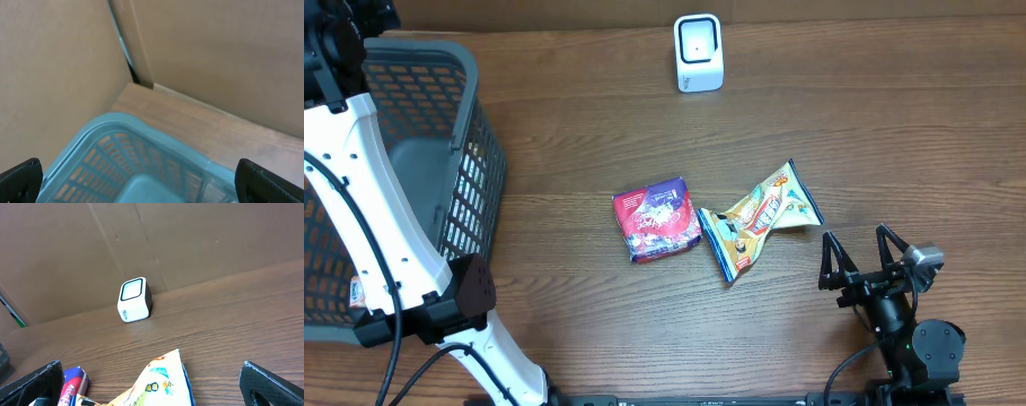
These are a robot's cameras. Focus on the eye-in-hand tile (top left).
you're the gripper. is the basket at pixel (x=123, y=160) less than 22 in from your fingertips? yes
